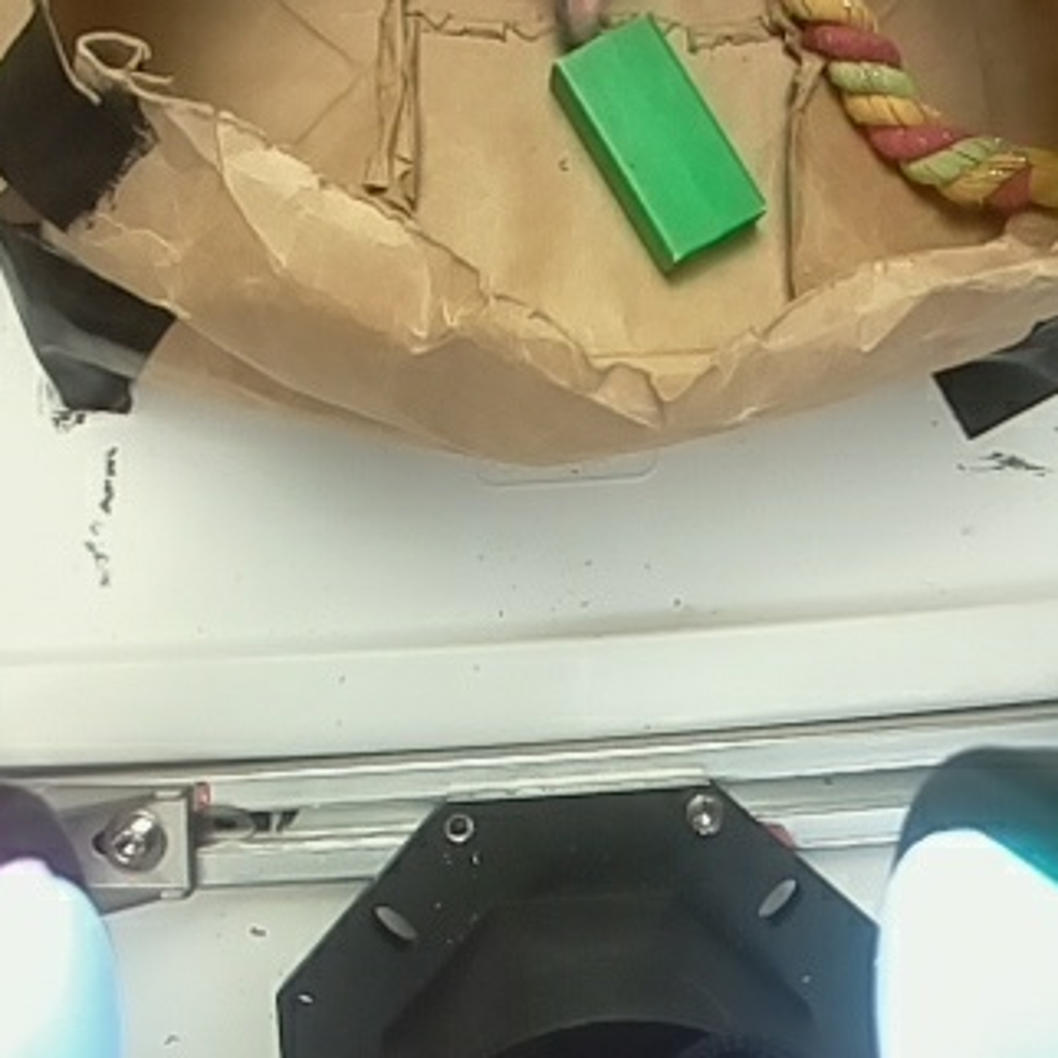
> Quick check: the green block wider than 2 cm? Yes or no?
Yes
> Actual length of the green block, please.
I make the green block about 6.1 cm.
